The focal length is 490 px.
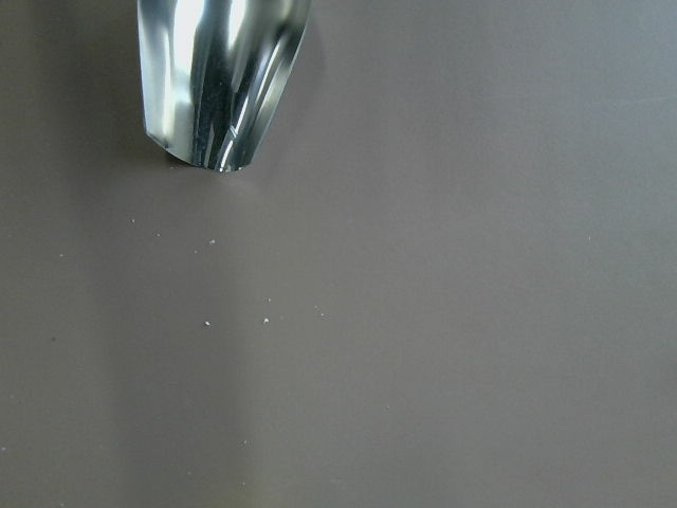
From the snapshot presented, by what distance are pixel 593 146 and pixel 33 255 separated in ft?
1.24

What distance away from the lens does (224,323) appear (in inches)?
13.05

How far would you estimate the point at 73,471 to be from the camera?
1.129 ft

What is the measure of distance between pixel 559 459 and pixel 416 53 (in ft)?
0.96

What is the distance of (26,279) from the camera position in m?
0.33

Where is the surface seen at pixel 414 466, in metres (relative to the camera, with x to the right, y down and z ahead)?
(0.052, 0.150, 0.343)

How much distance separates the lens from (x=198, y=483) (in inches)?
13.58

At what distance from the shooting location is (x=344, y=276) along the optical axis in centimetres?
32.8

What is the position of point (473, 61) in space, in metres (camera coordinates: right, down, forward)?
(0.085, -0.121, 0.311)

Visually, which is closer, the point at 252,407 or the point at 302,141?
the point at 302,141

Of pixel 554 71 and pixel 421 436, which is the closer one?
pixel 554 71

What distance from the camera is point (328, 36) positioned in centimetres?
31.0

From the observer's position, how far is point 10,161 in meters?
0.32

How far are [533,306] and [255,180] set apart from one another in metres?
0.20

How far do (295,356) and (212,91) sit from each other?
0.584 ft

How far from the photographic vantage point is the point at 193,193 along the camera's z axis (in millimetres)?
321

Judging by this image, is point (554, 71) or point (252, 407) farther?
point (252, 407)

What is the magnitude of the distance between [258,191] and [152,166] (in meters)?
0.07

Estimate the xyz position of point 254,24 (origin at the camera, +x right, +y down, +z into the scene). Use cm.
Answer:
(-5.0, -13.2, 28.4)

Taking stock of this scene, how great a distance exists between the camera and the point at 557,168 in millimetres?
319

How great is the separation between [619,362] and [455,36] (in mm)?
244
